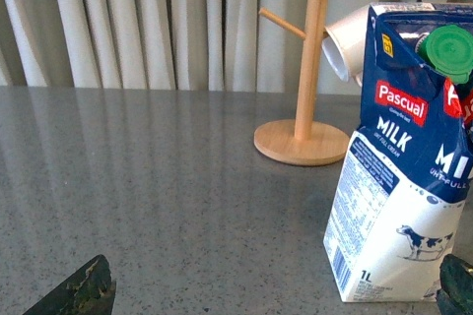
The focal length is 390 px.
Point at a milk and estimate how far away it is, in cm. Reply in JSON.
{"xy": [411, 163], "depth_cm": 23.1}
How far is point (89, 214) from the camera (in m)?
0.380
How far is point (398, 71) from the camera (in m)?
0.228
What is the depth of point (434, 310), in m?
0.288
